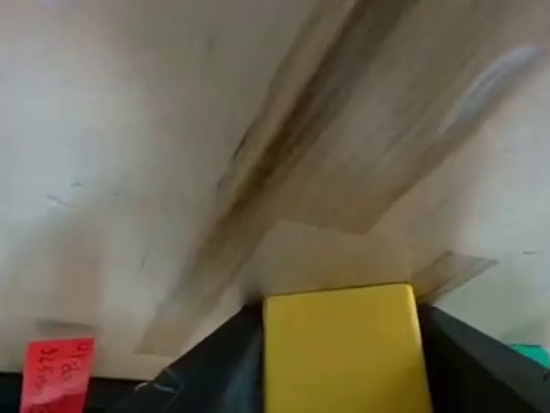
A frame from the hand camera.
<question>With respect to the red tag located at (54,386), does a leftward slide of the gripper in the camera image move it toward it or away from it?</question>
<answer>Toward it.</answer>
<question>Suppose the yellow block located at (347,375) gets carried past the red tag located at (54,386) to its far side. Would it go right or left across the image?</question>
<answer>Left.</answer>
